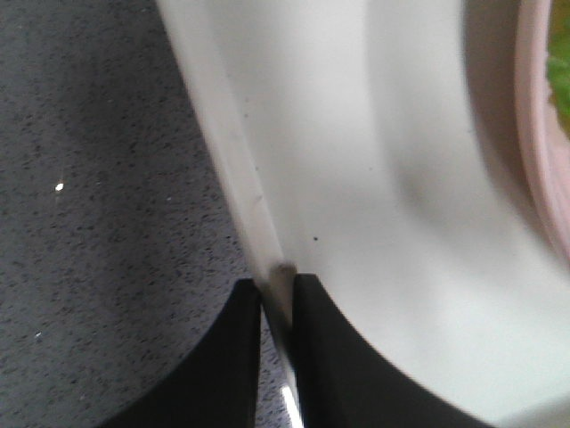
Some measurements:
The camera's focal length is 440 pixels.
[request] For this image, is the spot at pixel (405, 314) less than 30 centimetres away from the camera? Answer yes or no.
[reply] Yes
